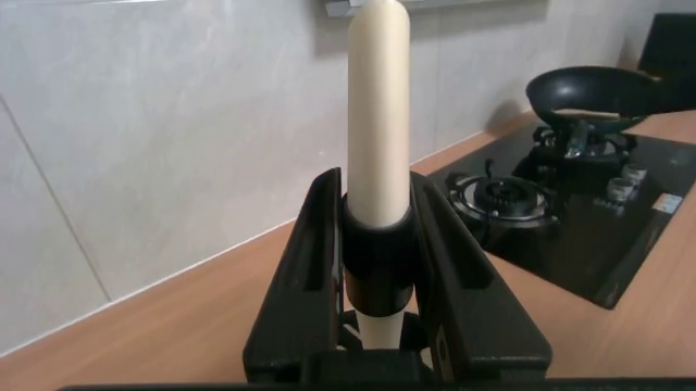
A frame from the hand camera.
Operator: What's the extra depth of point x=343, y=67 beyond point x=186, y=196? Use a full sentence.
Robot: Along the optical axis, point x=343, y=67 is offset behind point x=186, y=196 by 11.0 centimetres.
Operator: Length of the straight line joining point x=250, y=270 and point x=343, y=67? Use a full sentence.
Robot: As the crow flies, point x=250, y=270 to point x=343, y=67 is 40.6 centimetres.
Operator: How far does point x=679, y=243 lie from the point of view of this shot? Use a full sentence.
Robot: The z-distance from the camera to point x=679, y=243 is 57.8 centimetres.
Operator: Depth check: which is nearer the camera, point x=208, y=234 or point x=621, y=21? Use a full sentence.
Robot: Between point x=208, y=234 and point x=621, y=21, the one more in the foreground is point x=208, y=234.
Operator: Please tell me the depth of point x=585, y=264 as seen from the camera. Use a full sentence.
Robot: From the look of it, point x=585, y=264 is 53.6 centimetres from the camera.
